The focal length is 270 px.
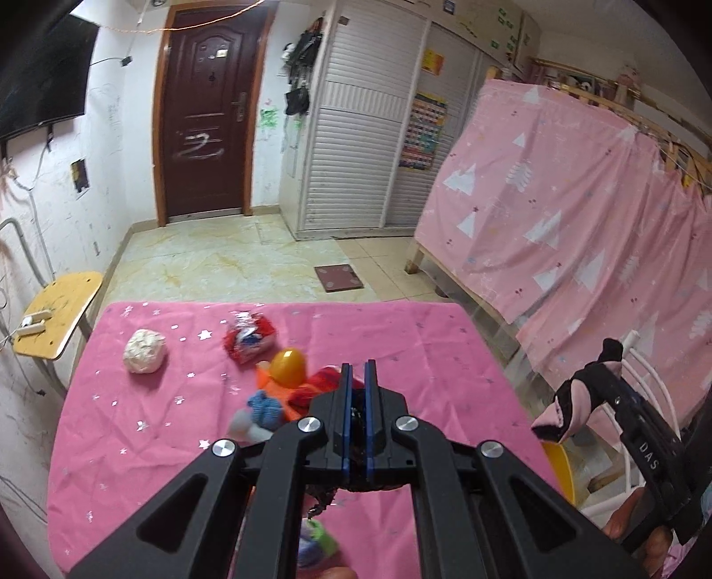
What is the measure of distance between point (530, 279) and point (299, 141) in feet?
5.632

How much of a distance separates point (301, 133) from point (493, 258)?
4.895ft

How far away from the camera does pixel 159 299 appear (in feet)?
4.282

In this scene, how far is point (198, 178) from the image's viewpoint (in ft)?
6.201

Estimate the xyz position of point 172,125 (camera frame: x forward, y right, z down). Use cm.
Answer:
(147.6, -149.9, -144.0)

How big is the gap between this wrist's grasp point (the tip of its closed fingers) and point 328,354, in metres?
0.198

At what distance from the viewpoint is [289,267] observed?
5.824ft

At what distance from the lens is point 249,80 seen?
5.018 ft

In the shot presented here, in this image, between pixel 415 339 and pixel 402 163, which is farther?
pixel 402 163

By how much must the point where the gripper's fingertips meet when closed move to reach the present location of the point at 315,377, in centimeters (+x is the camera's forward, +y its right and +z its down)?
(12.2, -4.0, 3.5)

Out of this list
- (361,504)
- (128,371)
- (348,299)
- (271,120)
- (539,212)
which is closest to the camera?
(361,504)

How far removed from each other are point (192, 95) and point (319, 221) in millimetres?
1575

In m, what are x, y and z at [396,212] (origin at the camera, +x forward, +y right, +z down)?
(2.328, 0.341, -0.815)

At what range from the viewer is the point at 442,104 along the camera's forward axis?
1773mm

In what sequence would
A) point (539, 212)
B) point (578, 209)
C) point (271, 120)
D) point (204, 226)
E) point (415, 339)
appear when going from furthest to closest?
point (204, 226), point (271, 120), point (539, 212), point (578, 209), point (415, 339)

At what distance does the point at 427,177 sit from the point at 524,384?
74.10 inches

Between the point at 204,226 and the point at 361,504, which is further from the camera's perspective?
the point at 204,226

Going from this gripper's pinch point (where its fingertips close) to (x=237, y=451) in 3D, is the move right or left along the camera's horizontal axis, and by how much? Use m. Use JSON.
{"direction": "left", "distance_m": 0.034}

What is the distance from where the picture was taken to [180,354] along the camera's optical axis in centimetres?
27.1

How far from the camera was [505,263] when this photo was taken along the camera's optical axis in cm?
130.6

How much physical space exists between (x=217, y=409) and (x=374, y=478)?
0.755 feet

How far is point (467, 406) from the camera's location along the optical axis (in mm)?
295

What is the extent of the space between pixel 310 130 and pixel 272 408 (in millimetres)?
1807

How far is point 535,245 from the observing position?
3.824 feet

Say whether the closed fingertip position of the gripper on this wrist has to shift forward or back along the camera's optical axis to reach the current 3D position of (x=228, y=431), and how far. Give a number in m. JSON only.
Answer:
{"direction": "forward", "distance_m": 0.068}

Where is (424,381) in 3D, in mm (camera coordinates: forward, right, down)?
(316, 81, 95)

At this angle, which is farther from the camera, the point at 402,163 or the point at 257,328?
the point at 402,163
